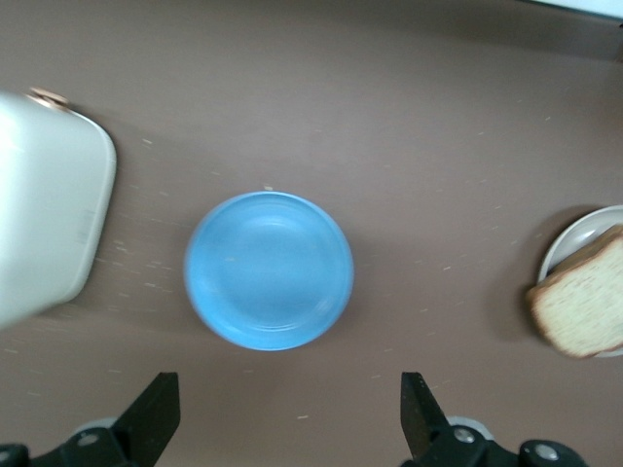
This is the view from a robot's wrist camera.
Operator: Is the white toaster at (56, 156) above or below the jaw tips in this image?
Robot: Above
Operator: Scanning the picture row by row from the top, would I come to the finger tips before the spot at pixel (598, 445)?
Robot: Yes
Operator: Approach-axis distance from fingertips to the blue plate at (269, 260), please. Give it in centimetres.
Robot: 31.2 cm
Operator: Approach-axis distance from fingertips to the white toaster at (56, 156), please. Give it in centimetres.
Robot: 18.6 cm
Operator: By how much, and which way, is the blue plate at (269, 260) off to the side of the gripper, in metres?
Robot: Left 0.048 m
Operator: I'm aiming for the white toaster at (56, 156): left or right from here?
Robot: Left
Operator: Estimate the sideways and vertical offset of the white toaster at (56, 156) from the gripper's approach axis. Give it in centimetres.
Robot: Left 22.4 cm, up 12.1 cm
